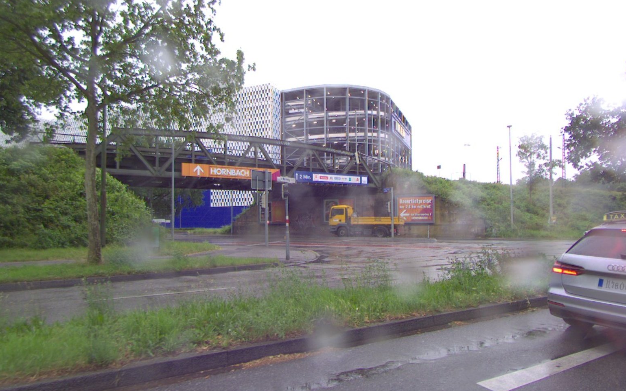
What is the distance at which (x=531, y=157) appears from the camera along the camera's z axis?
4936cm

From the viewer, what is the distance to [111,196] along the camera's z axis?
24.0 m

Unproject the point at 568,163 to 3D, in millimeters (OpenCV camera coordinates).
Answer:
(36154, -4233, 58827)

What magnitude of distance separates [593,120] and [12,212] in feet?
217

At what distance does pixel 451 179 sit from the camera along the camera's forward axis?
1873 inches

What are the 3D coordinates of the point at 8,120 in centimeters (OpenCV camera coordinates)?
(-1337, -316, 1712)

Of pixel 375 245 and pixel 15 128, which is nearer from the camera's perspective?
pixel 15 128

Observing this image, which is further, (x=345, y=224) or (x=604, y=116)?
(x=604, y=116)

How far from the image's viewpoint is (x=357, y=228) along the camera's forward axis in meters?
37.6

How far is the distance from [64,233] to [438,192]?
33.1 meters

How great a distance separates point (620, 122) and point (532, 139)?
15.0 m

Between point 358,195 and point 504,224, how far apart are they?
1445 centimetres

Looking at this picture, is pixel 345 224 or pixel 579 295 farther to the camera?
pixel 345 224

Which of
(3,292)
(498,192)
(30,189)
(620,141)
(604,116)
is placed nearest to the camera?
(3,292)

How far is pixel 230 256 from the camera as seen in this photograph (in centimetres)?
1351

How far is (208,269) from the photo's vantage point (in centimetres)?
1243

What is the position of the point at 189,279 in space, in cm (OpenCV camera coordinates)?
(-384, 251, 1218)

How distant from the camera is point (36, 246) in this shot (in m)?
18.9

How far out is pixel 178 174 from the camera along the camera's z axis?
1280 inches

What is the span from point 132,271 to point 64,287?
5.51 feet

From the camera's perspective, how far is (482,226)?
39574 mm

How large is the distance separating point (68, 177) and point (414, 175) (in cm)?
3155

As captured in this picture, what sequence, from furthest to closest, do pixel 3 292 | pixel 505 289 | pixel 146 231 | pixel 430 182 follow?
pixel 430 182 → pixel 146 231 → pixel 3 292 → pixel 505 289
